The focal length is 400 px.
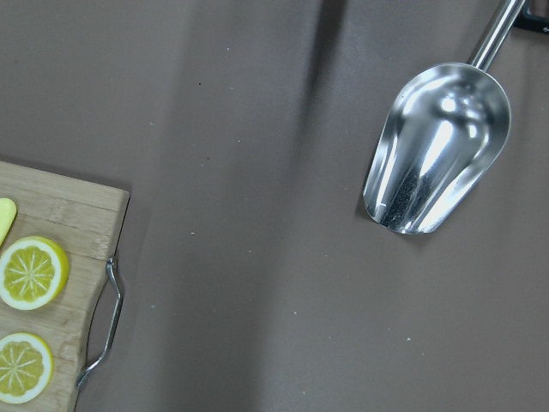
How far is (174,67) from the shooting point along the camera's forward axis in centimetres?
38.2

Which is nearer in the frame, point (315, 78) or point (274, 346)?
point (274, 346)

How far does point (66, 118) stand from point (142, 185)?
0.331 feet

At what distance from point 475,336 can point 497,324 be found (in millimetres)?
22

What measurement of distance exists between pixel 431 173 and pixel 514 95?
0.394 ft

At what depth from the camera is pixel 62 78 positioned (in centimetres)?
38.5

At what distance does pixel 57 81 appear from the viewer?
0.38 meters

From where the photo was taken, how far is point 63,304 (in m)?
0.34

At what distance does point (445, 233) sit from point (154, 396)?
0.983ft

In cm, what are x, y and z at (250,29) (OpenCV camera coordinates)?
(-2.5, -16.9, 38.4)

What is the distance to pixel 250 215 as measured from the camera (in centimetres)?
36.7

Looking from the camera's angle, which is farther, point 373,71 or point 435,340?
point 373,71

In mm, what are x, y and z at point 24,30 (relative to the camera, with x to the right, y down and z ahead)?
(-249, -173, 391)

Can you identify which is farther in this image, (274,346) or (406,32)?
(406,32)

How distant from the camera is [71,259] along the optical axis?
349 millimetres

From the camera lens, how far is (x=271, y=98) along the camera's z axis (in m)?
0.38

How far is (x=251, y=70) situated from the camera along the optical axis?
380mm

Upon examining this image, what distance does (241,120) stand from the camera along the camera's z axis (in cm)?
37.5

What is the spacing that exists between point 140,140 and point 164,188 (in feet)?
0.17

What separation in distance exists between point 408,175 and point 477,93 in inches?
3.43

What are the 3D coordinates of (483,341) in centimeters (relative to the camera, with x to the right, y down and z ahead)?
(18.3, 12.0, 34.9)
